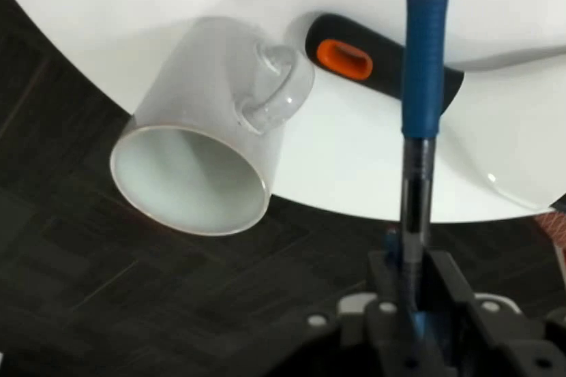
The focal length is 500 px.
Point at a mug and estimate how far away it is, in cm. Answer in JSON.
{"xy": [211, 80], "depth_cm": 28.0}
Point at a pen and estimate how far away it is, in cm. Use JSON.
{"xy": [422, 73], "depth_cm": 13.8}
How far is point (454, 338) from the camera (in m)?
0.136
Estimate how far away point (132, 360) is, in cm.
282.4
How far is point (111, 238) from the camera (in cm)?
185.5
